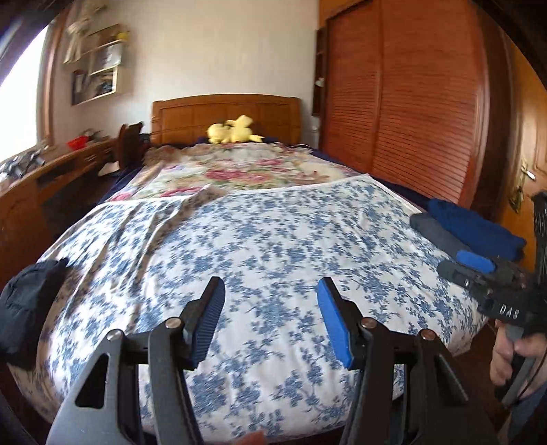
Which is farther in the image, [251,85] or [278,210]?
[251,85]

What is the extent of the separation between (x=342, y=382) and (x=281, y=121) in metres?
2.053

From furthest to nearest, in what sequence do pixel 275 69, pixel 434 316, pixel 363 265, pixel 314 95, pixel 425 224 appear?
1. pixel 314 95
2. pixel 275 69
3. pixel 425 224
4. pixel 363 265
5. pixel 434 316

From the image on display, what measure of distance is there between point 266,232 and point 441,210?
0.529 meters

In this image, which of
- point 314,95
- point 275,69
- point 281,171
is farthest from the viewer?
point 314,95

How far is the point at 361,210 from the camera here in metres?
0.721

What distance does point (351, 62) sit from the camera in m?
1.156

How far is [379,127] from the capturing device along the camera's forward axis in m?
1.070

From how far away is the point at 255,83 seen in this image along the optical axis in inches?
68.07

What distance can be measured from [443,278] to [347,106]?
4.600 feet

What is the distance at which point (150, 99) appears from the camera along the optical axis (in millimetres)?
1500

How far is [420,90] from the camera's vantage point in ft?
2.287

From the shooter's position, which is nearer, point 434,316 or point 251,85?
point 434,316

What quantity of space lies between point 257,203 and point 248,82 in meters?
1.604

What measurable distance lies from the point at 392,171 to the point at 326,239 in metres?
0.784

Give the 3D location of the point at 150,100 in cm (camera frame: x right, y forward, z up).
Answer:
(-116.1, 150.6, 115.9)

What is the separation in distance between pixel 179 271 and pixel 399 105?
1242mm

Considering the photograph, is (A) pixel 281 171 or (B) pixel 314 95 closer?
(A) pixel 281 171

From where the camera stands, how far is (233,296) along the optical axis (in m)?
0.376

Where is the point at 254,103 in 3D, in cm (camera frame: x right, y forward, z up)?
(-17.5, 177.2, 112.0)

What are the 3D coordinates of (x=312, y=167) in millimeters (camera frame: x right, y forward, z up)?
(223, 1168, 312)

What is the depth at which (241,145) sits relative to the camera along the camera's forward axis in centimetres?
160.2

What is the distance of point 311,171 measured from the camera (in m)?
1.148
